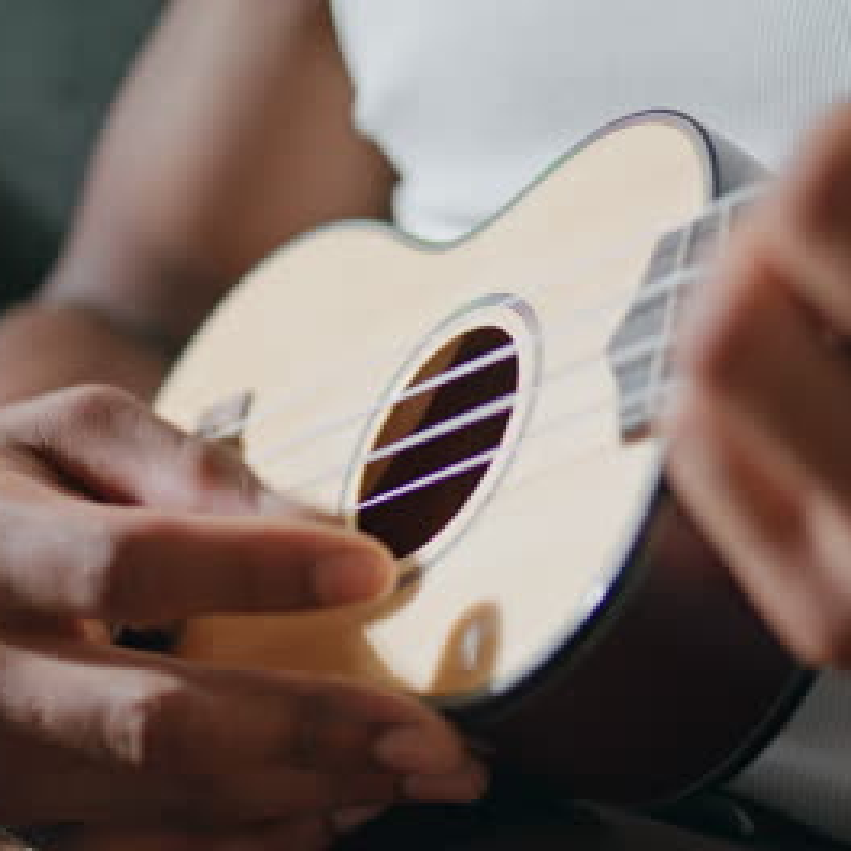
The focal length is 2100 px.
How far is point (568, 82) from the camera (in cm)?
64.2
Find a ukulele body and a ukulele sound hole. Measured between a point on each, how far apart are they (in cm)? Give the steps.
Ukulele body: at (546, 488), depth ≈ 49.8 cm
Ukulele sound hole: at (440, 443), depth ≈ 57.4 cm
Difference across the image ≈ 2.9 cm
Depth difference = 57.4 − 49.8 = 7.6 cm
Total distance = √(difference across the image² + depth difference²) = √(2.9² + 7.6²) = 8.1 cm
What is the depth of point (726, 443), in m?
0.414
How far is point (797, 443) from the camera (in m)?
0.403
